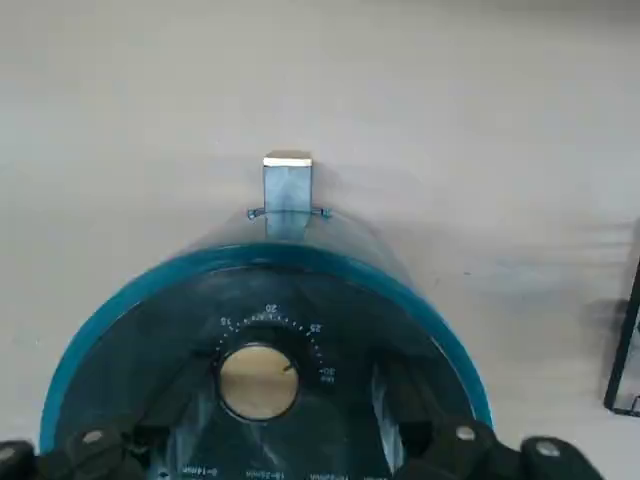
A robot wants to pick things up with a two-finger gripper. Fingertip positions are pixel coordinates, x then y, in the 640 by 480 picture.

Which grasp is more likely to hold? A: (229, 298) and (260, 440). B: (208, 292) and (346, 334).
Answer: A

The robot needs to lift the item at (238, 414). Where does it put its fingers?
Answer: [[193, 345], [327, 387]]

